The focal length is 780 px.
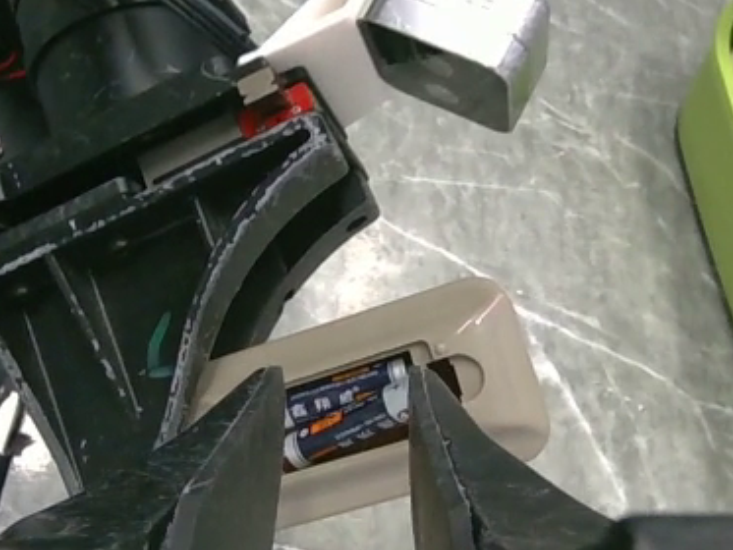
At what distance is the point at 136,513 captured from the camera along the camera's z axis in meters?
0.079

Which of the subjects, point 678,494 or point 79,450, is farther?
point 678,494

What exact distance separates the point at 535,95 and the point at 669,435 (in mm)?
225

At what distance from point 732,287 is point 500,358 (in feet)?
1.063

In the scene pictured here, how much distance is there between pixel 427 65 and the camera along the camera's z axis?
191 millimetres

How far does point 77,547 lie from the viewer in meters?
0.066

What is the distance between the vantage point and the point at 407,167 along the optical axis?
1.499 feet

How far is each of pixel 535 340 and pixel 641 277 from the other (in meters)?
0.086

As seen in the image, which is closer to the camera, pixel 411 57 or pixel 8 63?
pixel 411 57

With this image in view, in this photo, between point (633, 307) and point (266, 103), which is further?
point (633, 307)

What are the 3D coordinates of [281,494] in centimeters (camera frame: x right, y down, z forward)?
(-2.1, 5.5, 19.4)

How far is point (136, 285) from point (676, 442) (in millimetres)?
344

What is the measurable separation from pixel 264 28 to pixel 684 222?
0.288 metres

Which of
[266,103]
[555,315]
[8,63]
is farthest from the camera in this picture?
[555,315]

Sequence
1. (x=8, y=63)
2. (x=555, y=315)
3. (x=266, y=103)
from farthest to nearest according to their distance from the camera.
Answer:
(x=555, y=315) > (x=8, y=63) > (x=266, y=103)

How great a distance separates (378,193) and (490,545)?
38.5 centimetres

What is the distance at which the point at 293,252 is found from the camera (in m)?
0.225

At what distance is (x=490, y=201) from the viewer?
0.461m

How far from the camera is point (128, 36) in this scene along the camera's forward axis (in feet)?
0.671

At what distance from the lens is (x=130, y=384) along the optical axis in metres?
0.196

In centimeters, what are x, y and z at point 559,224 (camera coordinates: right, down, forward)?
(11.6, -3.0, 46.6)

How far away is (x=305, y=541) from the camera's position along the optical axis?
37.0 centimetres

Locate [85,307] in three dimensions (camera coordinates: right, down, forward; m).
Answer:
(-0.070, 0.008, 0.194)
